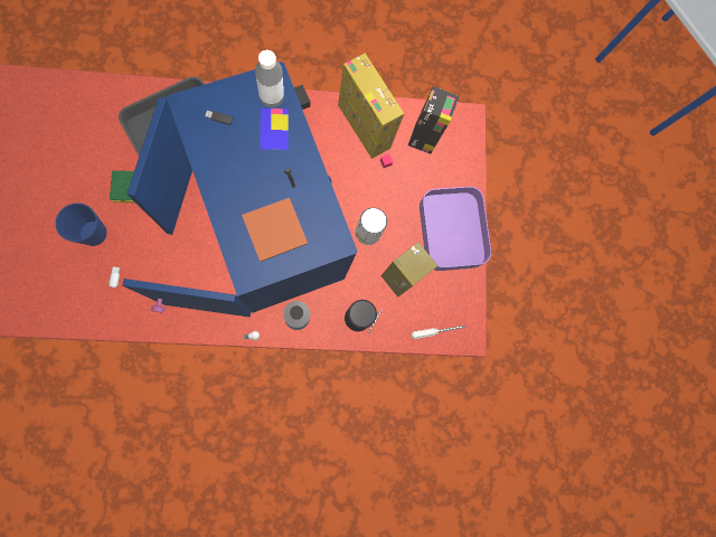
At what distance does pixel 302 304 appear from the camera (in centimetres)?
128.1

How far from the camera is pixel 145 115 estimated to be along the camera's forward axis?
4.673 ft

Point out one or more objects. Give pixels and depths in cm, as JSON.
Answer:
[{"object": "tray", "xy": [455, 227], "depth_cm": 145.2}, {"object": "can", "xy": [370, 226], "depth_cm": 130.7}, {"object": "card", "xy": [273, 129], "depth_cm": 111.1}, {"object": "bottle", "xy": [297, 314], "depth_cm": 124.6}]

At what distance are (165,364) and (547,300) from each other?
1.431 metres

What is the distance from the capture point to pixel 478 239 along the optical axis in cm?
145.2

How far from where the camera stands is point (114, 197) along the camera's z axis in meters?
1.359

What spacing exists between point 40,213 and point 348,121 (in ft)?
2.607

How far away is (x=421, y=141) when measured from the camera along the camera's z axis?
1.432m

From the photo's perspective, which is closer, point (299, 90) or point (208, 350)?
point (299, 90)

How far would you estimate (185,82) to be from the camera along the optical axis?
140.3 cm

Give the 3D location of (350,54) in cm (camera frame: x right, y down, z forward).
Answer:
(-2.9, -85.8, 224.4)

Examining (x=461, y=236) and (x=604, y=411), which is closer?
(x=461, y=236)

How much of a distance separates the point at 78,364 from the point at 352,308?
1192 millimetres

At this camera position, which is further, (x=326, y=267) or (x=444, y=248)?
(x=444, y=248)

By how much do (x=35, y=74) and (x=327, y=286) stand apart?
915 millimetres

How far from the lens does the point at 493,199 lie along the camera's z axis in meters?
2.194

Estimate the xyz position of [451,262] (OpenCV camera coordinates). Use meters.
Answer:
(0.239, -0.016, 1.435)

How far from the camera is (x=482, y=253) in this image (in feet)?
4.747
